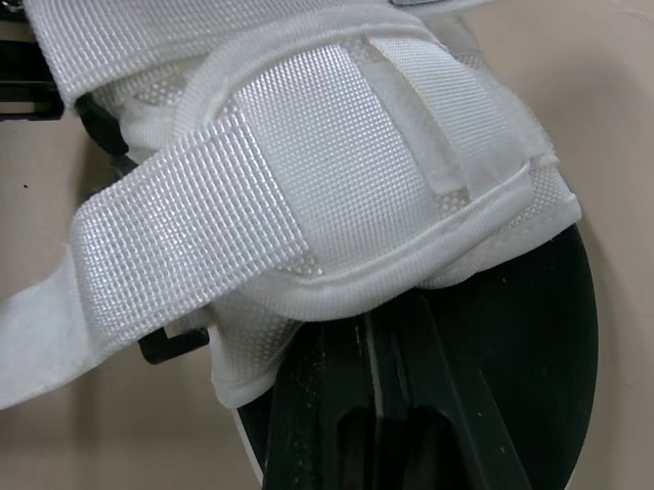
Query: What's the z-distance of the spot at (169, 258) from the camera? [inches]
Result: 2.3 inches
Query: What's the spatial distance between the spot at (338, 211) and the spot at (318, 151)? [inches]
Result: 0.4 inches
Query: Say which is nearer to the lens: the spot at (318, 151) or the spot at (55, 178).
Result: The spot at (318, 151)
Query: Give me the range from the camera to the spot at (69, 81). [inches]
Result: 2.6 inches
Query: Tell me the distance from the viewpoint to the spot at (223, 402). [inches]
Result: 3.0 inches
